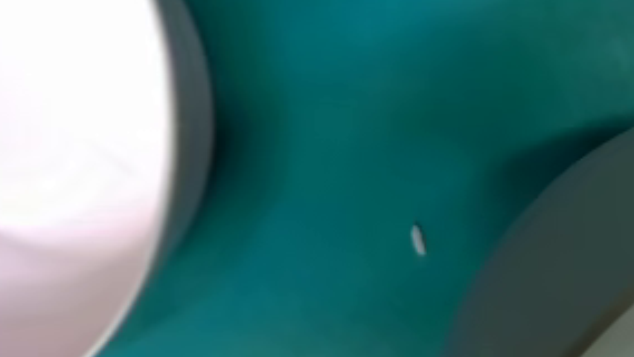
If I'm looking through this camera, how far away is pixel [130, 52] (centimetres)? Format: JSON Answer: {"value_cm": 16.8}
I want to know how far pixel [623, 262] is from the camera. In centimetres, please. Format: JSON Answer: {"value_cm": 7.2}
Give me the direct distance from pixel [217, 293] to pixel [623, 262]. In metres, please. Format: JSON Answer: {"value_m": 0.119}
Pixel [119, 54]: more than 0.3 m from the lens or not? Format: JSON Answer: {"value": false}
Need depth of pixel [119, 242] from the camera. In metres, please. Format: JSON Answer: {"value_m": 0.171}
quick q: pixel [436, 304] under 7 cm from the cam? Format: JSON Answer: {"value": false}
